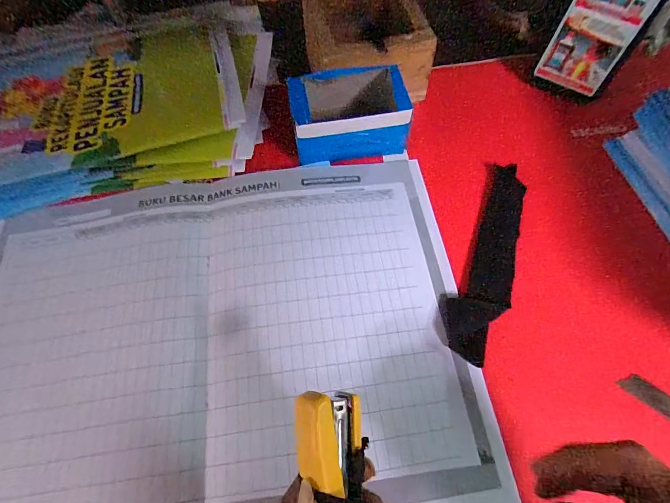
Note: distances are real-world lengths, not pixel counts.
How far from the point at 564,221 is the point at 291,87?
316mm

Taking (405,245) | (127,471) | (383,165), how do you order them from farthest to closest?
(383,165) → (405,245) → (127,471)

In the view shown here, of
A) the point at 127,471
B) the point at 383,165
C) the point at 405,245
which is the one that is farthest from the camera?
the point at 383,165

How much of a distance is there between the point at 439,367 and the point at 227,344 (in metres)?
0.176

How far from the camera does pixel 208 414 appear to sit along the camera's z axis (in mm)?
285

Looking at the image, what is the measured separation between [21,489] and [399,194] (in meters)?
0.390

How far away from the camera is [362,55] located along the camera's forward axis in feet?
1.216

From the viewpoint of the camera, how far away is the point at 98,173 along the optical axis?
0.372 m

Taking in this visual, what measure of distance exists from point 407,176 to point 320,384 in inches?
8.85

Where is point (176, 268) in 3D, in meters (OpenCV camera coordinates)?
(-0.146, 0.015, 0.338)

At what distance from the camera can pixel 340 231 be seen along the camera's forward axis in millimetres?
350

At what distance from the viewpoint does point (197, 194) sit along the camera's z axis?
37.6 centimetres

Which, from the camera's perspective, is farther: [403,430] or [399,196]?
[399,196]

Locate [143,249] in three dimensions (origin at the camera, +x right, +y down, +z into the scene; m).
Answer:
(-0.181, -0.002, 0.347)

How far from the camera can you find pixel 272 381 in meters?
0.288

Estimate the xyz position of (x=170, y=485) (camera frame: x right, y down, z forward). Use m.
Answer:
(-0.119, 0.170, 0.266)

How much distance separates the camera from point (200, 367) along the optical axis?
30.0cm

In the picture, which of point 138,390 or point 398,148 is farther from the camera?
point 398,148

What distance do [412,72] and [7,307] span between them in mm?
454

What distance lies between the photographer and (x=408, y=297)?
0.325m

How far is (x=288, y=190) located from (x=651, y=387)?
352mm

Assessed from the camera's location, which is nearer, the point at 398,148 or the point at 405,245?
the point at 405,245

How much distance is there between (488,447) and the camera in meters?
0.273
